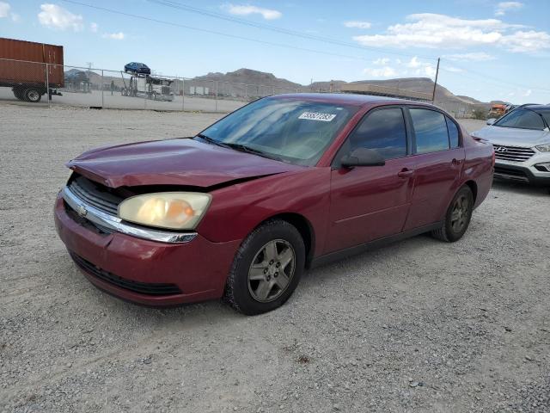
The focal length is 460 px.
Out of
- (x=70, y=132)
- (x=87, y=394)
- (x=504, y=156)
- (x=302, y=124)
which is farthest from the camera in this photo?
(x=70, y=132)

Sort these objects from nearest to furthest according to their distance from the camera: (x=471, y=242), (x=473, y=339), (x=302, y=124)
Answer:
(x=473, y=339), (x=302, y=124), (x=471, y=242)

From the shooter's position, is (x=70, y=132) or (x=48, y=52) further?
(x=48, y=52)

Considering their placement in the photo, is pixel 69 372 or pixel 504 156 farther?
pixel 504 156

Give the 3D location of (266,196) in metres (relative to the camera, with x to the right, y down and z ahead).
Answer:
(-0.05, -0.07, 3.06)

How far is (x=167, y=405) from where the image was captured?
235 cm

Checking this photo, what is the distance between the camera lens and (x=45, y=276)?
3604 millimetres

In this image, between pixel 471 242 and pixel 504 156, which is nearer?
pixel 471 242

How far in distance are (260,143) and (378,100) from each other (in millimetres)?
1240

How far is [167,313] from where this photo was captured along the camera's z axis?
3244mm

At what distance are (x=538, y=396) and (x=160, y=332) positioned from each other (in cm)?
232

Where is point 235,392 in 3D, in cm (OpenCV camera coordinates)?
(-22, 101, 249)

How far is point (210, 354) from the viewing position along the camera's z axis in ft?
9.20

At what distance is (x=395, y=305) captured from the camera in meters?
3.67

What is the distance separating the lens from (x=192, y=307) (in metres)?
3.35

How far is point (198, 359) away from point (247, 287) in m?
0.57

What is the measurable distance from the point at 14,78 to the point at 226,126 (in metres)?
23.2

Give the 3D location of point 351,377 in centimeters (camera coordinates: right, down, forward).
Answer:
(45, 100, 270)

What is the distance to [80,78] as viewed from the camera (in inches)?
1138

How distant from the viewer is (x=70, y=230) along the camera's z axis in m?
3.08

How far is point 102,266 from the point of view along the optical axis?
2820 mm

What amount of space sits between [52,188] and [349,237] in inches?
173

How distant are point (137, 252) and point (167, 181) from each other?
470 millimetres
